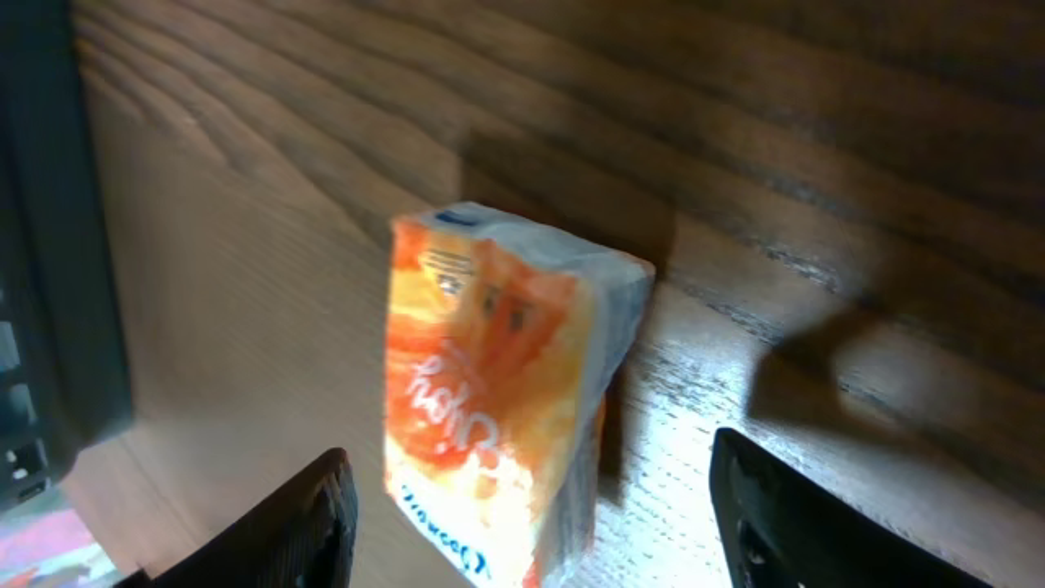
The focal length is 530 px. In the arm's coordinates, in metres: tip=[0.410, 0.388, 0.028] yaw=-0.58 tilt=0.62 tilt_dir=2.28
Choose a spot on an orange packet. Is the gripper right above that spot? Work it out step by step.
Orange packet: pixel (516, 301)
Spot straight below the gripper: (516, 486)
Offset right in the image: about -0.002 m
Offset up in the image: about 0.034 m
Image right, in the arm's axes = (cos(yaw), sin(yaw)) = (cos(-0.58), sin(-0.58)) = (0.836, -0.548)
Image up, in the arm's axes = (-sin(yaw), cos(yaw)) = (0.548, 0.836)
Move = offset right * image right + offset up * image up = -0.002 * (0.836, -0.548) + 0.034 * (0.548, 0.836) = (0.017, 0.030) m
New position = tip + move = (0.410, 0.388) + (0.017, 0.030) = (0.427, 0.418) m
Length of the move = sqrt(0.017^2 + 0.030^2) = 0.034 m
Lined up (within 0.02 m)? 0.034 >= 0.02, so no
